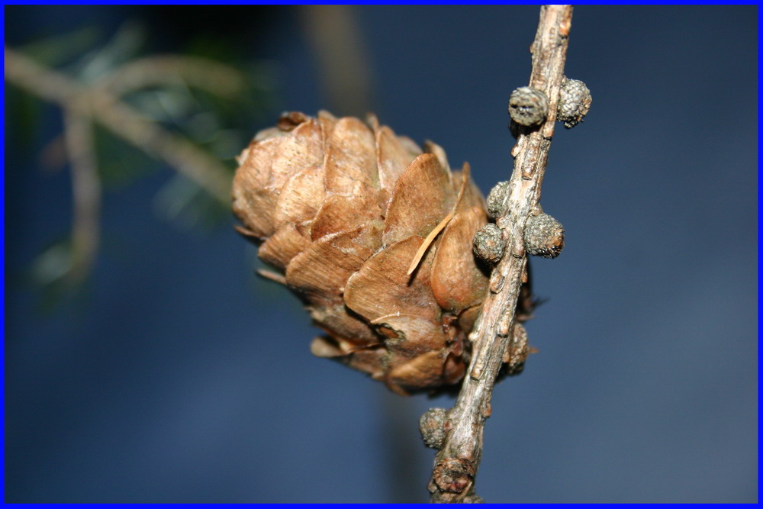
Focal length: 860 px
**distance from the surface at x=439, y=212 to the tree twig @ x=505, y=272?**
Around 0.8 cm.

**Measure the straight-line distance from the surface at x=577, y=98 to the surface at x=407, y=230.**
Around 1.7 cm.

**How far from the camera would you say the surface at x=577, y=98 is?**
Around 6.9 cm.

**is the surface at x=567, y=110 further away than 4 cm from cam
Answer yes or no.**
Yes.

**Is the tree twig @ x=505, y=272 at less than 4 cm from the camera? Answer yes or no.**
No.

